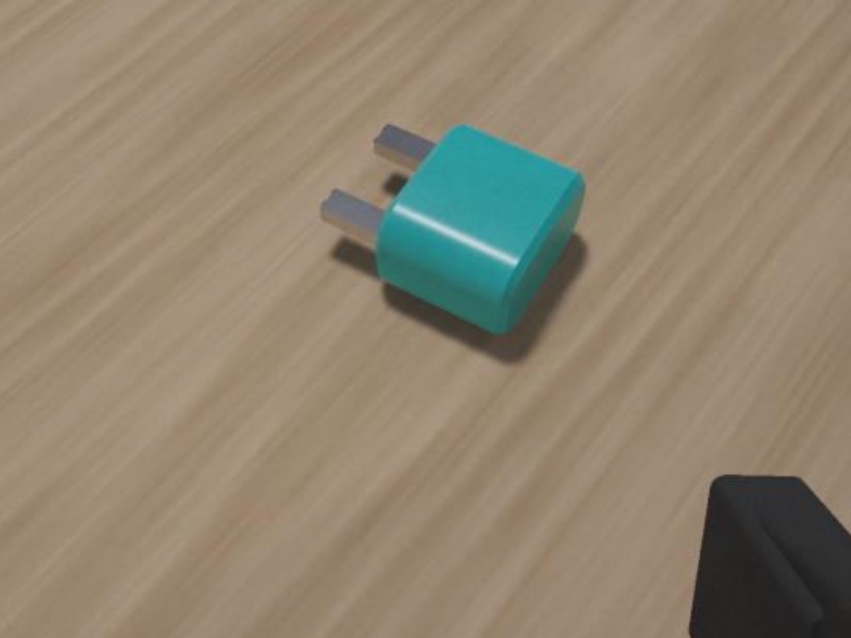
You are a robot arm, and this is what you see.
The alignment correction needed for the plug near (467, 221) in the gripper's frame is 1.0 in right and 0.4 in up.
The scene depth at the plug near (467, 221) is 8.1 in.
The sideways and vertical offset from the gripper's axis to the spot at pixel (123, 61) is 2.2 in left and 1.5 in up.
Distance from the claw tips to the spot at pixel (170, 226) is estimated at 5.6 in.
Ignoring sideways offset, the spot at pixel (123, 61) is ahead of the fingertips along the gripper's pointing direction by 7.0 in.
